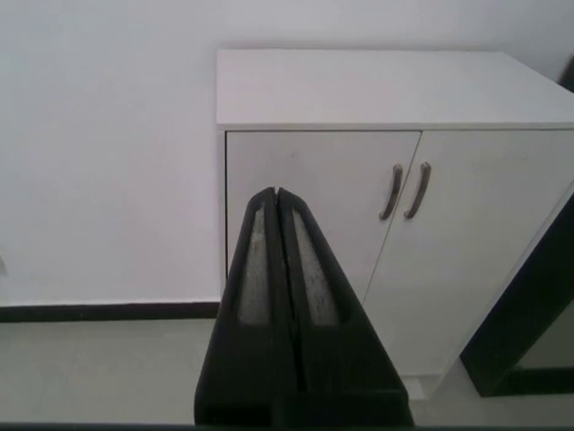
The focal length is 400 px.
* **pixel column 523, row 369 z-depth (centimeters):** 96.5
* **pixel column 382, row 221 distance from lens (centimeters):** 58.5
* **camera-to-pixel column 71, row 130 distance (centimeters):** 69.4
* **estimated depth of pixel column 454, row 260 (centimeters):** 66.2
